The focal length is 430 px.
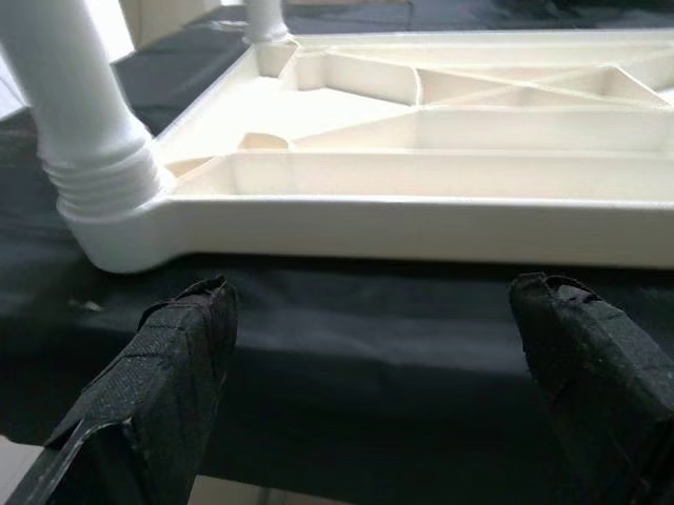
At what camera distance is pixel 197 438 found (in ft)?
0.251

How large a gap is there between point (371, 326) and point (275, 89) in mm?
289

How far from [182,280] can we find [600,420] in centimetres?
18.5

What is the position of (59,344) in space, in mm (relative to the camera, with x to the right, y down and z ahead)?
(-128, 46, 192)

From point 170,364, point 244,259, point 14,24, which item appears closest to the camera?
point 170,364

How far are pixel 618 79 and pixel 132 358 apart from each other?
1.280 ft

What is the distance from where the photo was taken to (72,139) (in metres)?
0.178

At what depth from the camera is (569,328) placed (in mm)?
77

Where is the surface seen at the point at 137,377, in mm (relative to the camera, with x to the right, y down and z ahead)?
(-31, 20, 64)

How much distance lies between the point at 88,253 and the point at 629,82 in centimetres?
38.0

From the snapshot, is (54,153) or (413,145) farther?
(413,145)

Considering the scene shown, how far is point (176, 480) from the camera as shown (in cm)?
6.8

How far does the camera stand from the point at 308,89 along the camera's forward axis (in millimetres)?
404

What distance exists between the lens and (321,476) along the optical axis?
0.195m

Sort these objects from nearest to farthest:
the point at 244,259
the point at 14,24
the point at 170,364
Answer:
the point at 170,364 → the point at 14,24 → the point at 244,259

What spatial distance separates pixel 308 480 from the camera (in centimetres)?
19.8

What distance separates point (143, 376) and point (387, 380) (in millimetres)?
118

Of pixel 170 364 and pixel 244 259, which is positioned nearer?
pixel 170 364

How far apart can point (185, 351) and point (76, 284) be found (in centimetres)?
17.9

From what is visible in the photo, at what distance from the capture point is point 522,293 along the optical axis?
9.6cm

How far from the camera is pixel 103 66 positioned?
176 mm

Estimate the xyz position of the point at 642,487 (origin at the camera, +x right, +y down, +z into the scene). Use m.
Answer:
(0.044, 0.035, 0.061)

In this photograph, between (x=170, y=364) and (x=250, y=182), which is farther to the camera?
(x=250, y=182)
